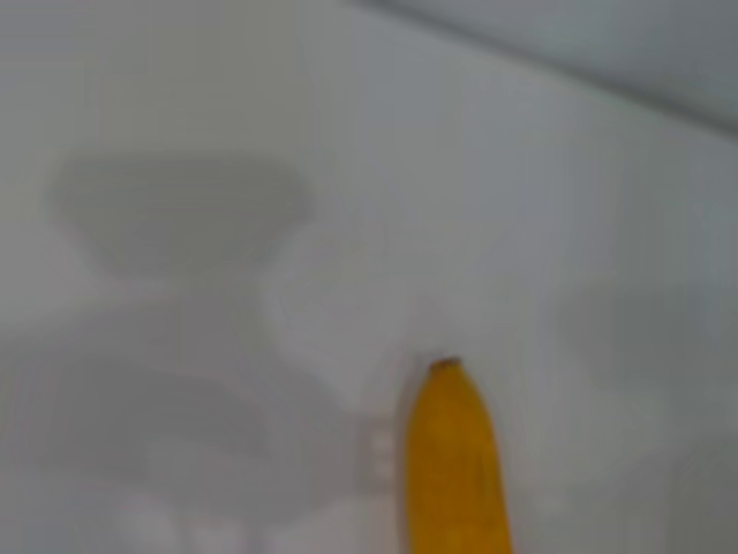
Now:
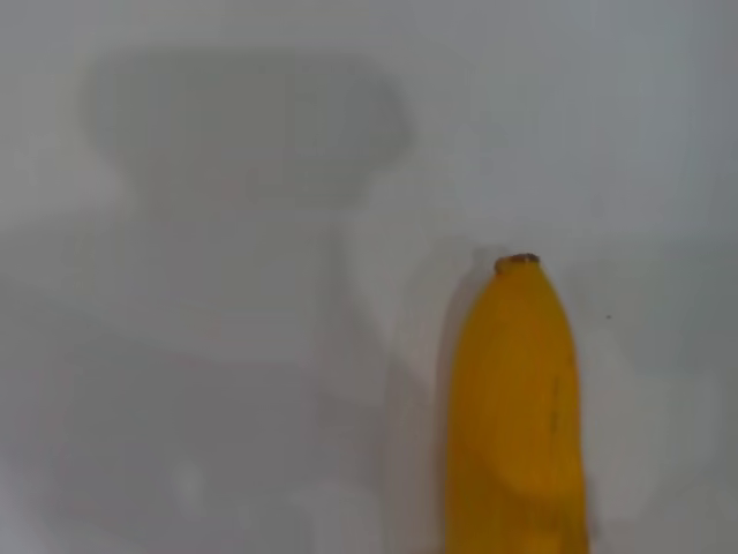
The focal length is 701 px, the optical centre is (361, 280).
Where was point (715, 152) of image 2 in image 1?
[590, 257]
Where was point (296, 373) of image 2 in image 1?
[287, 467]
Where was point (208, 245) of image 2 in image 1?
[212, 377]
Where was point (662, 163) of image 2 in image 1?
[549, 270]
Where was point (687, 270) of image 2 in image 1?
[579, 350]
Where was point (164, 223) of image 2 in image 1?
[179, 365]
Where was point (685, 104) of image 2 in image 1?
[561, 223]
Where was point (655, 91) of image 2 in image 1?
[537, 217]
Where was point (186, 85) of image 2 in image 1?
[187, 262]
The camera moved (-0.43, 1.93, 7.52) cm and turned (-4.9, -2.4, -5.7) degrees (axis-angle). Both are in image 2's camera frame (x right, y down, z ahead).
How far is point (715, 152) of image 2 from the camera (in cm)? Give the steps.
In image 1: (590, 257)
Lens distortion: small
Without the rotation = (590, 257) rotated by (4.9, 2.4, 5.7) degrees = (628, 221)
Disparity in x = 628 − 715 = -87 px
Pixels from centre = 628 − 361 = 267 px
Depth = (focal length × move right − pixels from centre × move ahead) / disparity = (701 × (-0.43) − 267 × 7.52) / (-87) = (-301.43 − 2007.84) / (-87) = -2309.27 / (-87) = 26.5 cm
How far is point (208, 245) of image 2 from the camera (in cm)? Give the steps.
In image 1: (212, 377)
Lens distortion: small
Without the rotation = (212, 377) rotated by (4.9, 2.4, 5.7) degrees = (238, 302)
Disparity in y = 302 − 245 = 57 px
Pixels from centre = 302 − 280 = 22 px
Depth = (focal length × move down − pixels from centre × move ahead) / disparity = (701 × 1.93 − 22 × 7.52) / 57 = (1352.93 − 165.44) / 57 = 1187.49 / 57 = 20.8 cm
